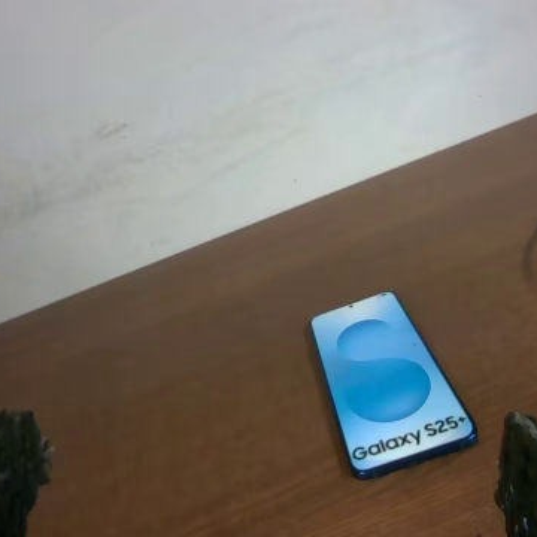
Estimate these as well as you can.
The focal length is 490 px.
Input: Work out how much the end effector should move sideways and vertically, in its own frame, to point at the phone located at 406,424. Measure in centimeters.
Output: right 7.6 and down 13.9
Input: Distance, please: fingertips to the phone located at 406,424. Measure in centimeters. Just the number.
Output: 21.8
